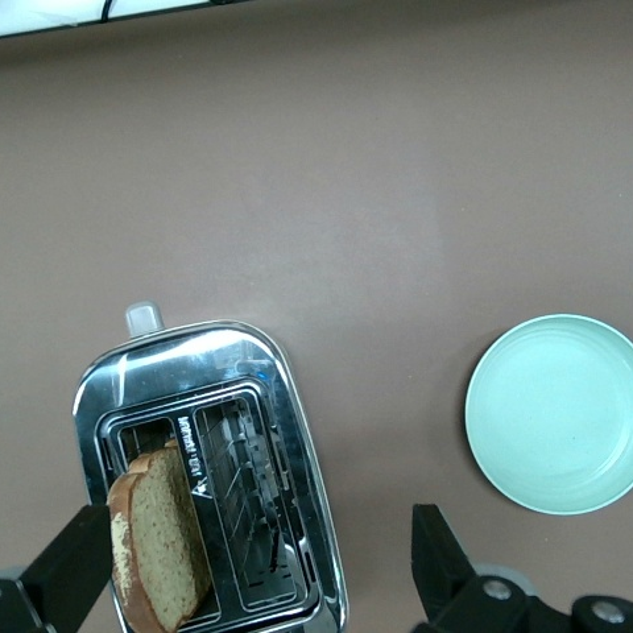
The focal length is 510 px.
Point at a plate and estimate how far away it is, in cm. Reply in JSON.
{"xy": [562, 408], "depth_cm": 52.1}
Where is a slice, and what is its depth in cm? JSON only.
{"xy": [161, 570], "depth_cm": 31.1}
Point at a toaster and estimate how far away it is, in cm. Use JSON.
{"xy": [205, 385], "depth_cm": 33.7}
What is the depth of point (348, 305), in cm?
52.7
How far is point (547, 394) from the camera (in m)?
0.521
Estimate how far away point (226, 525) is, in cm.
34.2
